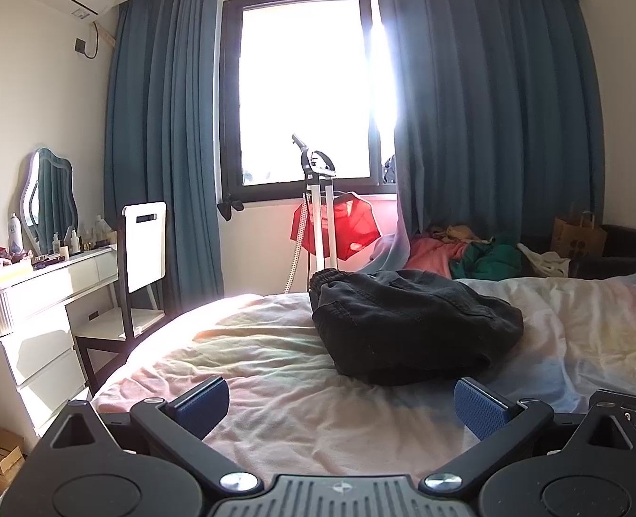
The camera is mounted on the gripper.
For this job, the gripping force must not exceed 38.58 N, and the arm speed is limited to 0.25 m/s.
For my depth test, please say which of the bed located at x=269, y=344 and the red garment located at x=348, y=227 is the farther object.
red garment
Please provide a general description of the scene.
The photo shows a bright bedroom in which a dark piece of fabric rests on a bed with pale, multicoloured bedding. Behind the bed are a window with blue curtains, a white upright stand and a heap of clothes, while a white dressing table with a mirror and a chair stand on the left. Parts of a dark gripper with blue pads are visible along the bottom edge.
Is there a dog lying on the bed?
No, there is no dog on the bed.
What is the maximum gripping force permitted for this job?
The maximum permitted gripping force is 38.58 N.
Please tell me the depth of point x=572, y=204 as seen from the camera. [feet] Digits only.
5.3
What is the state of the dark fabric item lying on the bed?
The dark fabric item is bunched up in a loose heap.
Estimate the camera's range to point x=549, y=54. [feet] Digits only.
5.0
